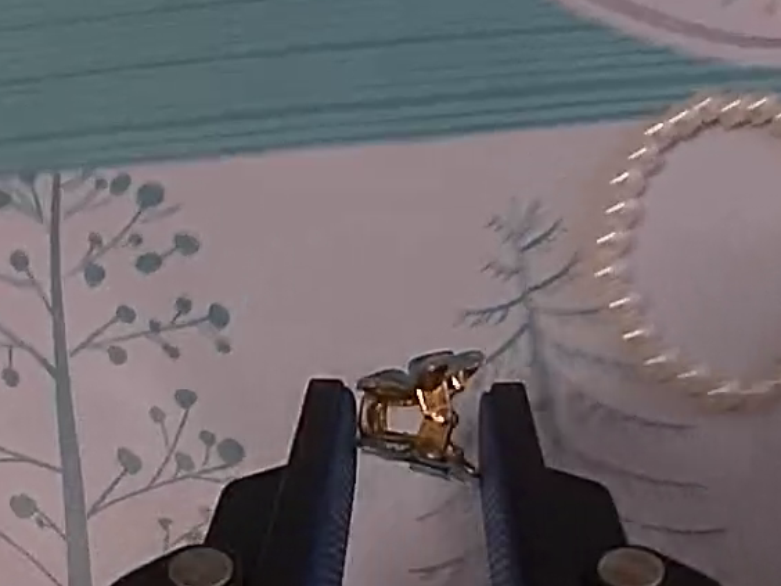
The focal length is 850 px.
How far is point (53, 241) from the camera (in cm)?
18.3
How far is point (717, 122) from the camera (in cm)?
19.8
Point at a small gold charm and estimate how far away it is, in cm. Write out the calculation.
Position in the image: (418, 413)
Opposite edges: (416, 467), (420, 355)
Apparent size = √((420 - 416)² + (467 - 355)²) = 112 px
Real size ≈ 2.3 cm
Distance = focal length · real size / apparent size = 850 · 2.3 / 112 = 17.5 cm
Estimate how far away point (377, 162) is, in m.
0.193
